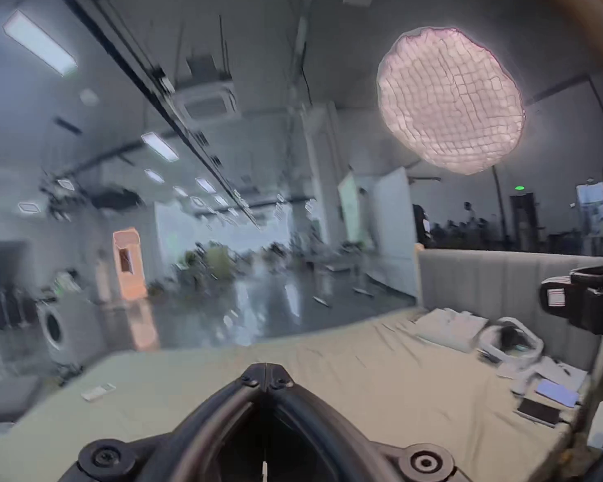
camera to the spot at pixel (172, 387) distance pls
(Unit: millimetres) Roughly is fine. Just the number.
=> 801
In this picture, how far from the camera is the spot at pixel (144, 414)? (Unit: millimetres) Roughly is fine. Just the number.
=> 559
Give the 3D distance separating the spot at pixel (172, 387) and the spot at pixel (390, 408). (Unit: millimetres) Roughly is fine. Just the number.
=> 918
From the camera, how far is the spot at pixel (390, 408)? (Unit: millimetres) Roughly is fine. Just the number.
=> 543
I'd like to know the distance between the spot at pixel (385, 388) and the spot at pixel (265, 353). (Unit: millimetres) Roughly is fine. Just the number.
=> 744
Need depth of the spot at pixel (92, 401) from the camera. (Unit: millimetres) Roughly is fine. Just the number.
=> 568
How far off is the spot at pixel (349, 356) from whoever took this picture? (Unit: millimetres) Roughly is fine. Just the number.
=> 971
How far back from the lens is the spot at pixel (265, 353)? (Unit: millimetres) Roughly is fine. Just the number.
=> 1193
